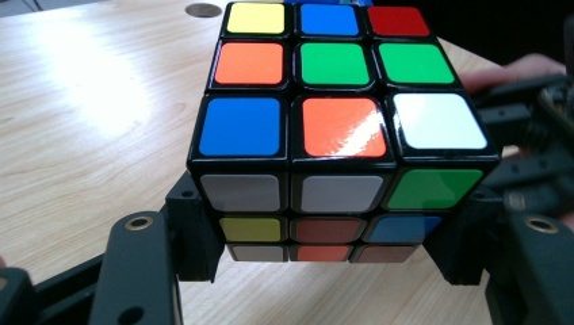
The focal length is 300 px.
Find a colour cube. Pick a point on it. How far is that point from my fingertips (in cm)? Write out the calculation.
Where the fingertips would meet: pixel (312, 167), depth ≈ 11.2 cm
Colour cube: pixel (343, 152), depth ≈ 6.2 cm
Forward = object depth - fingertip depth = 6.2 - 11.2 = -5.0 cm
Right of the fingertips ≈ 0.2 cm
Down from the fingertips ≈ -0.4 cm
Total distance = sqrt(forward^2 + right^2 + down^2) = sqrt((-5.0)^2 + 0.2^2 + (-0.4)^2) = 5.0 cm
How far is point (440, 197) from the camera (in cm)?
7.0
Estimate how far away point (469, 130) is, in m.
0.064
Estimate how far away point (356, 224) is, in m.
0.080
